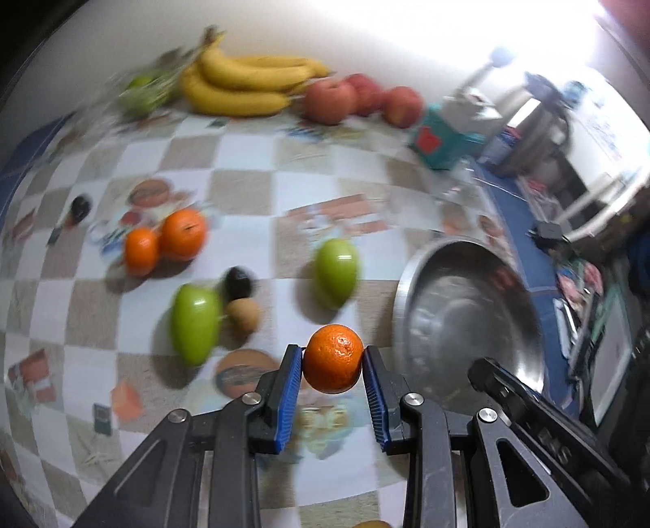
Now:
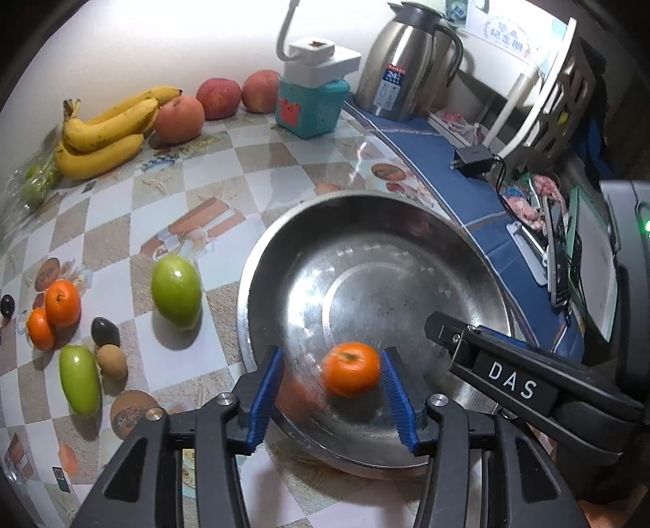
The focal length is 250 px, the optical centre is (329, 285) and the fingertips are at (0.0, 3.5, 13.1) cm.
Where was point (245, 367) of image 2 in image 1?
[397, 356]
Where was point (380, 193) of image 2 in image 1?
[486, 246]
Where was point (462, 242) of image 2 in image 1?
[529, 306]
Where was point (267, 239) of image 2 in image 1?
[423, 258]
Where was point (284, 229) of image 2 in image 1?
[433, 254]
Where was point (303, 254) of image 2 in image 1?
[432, 277]
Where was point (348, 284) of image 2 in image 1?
[453, 311]
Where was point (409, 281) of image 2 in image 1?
[488, 323]
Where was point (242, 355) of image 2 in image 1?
[395, 348]
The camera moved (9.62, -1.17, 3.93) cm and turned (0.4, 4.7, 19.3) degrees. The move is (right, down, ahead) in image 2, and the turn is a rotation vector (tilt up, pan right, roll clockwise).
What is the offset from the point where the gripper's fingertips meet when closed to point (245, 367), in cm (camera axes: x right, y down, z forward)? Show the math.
Match in image 1: (397, 356)
Lens distortion: too large to triangulate
Depth by eye ≈ 13.1 cm
Right of the camera ≈ -4.8 cm
Down from the camera ≈ 4.6 cm
From the fingertips = (right, down, depth) − fingertips = (-4.8, 4.6, 13.1) − (0.0, 3.5, 13.1) = (-4.8, 1.1, 0.0) cm
Between the fingers? maybe
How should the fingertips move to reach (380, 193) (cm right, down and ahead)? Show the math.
Match in image 1: (486, 246)
Lens distortion: too large to triangulate
Depth by eye ≈ 22.3 cm
Right of the camera ≈ 4.9 cm
Down from the camera ≈ -8.8 cm
From the fingertips = (right, down, depth) − fingertips = (4.9, -8.8, 22.3) − (0.0, 3.5, 13.1) = (4.9, -12.3, 9.2) cm
Between the fingers? no
